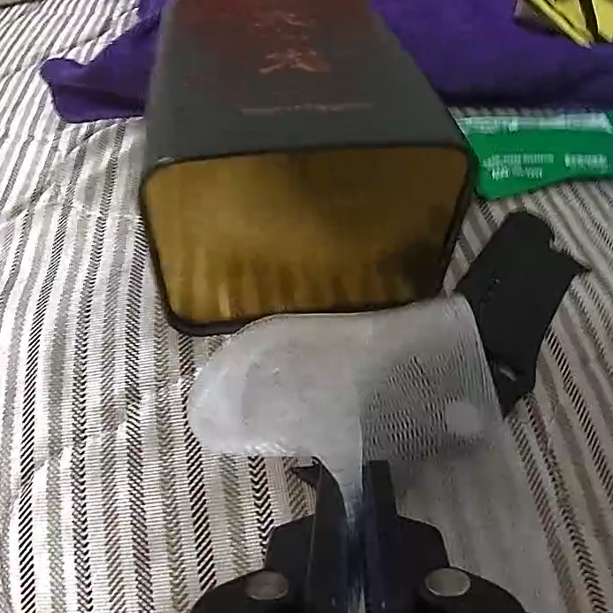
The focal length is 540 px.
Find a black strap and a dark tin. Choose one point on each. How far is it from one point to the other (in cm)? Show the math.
Black strap: pixel (523, 290), depth ≈ 17.5 cm
Dark tin: pixel (293, 141), depth ≈ 11.0 cm
Difference across the image ≈ 7.5 cm
Depth difference = 17.5 - 11.0 = 6.5 cm
Total distance = √(difference across the image² + depth difference²) = √(7.5² + 6.5²) = 9.9 cm
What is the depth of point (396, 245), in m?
0.141
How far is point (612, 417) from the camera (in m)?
0.152
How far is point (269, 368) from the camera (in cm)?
13.2
